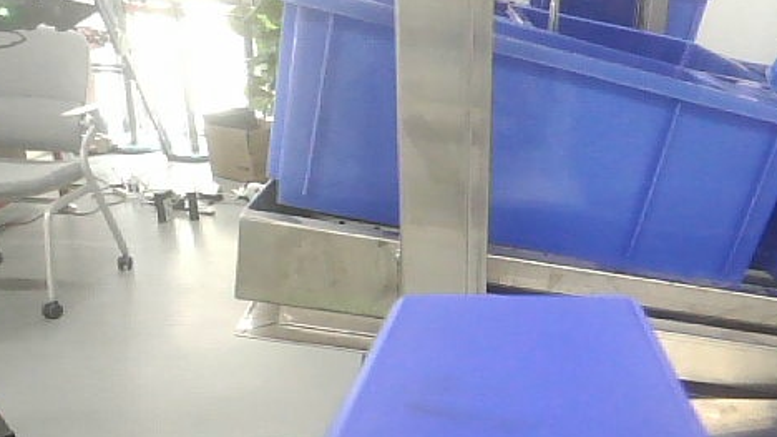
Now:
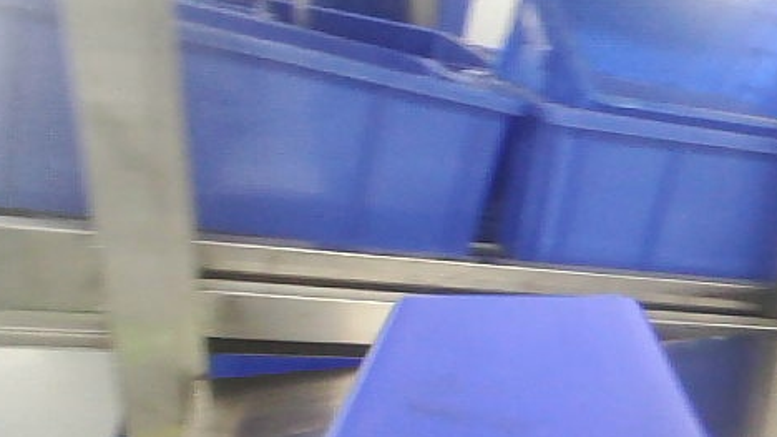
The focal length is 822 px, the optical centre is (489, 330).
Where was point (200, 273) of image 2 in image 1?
[485, 286]
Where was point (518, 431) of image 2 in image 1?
moved
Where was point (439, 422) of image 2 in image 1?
moved
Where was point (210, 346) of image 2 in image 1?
hidden
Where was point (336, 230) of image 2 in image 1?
[609, 249]
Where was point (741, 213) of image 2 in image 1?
out of view
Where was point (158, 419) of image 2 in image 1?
hidden
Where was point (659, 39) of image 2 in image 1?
out of view
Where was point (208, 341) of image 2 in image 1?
hidden
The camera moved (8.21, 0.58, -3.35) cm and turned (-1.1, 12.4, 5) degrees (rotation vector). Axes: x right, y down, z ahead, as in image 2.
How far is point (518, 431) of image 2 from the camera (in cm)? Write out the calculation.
Match in image 1: it moved, so can't triangulate
Depth ≈ 8.2 cm
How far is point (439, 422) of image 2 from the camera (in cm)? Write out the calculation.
Match in image 1: it moved, so can't triangulate
Depth ≈ 8.4 cm
